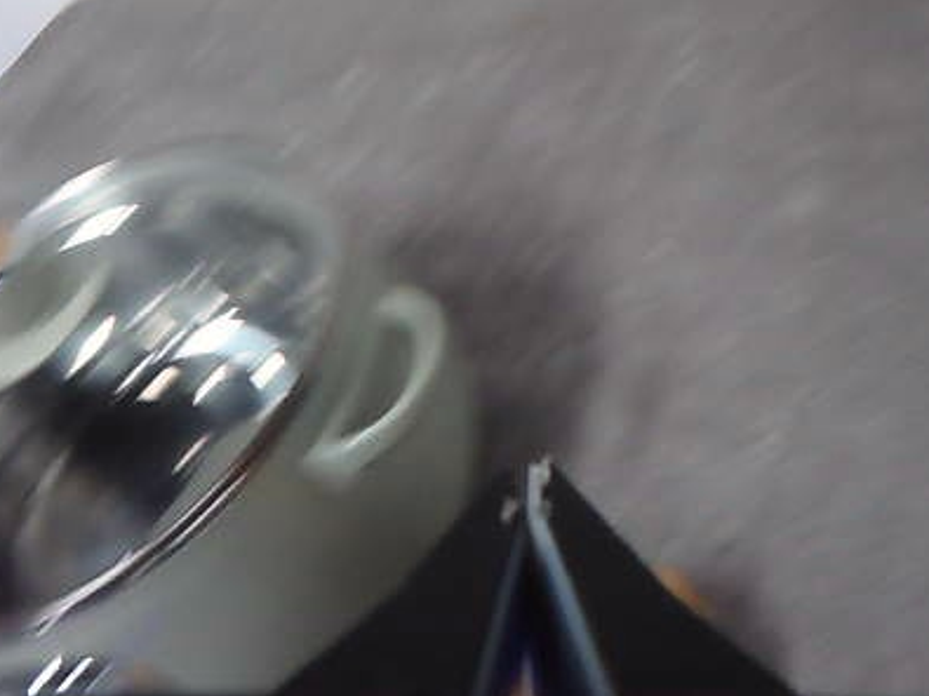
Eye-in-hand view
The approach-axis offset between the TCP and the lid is 0.344 m.
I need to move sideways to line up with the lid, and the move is 0.205 m left.
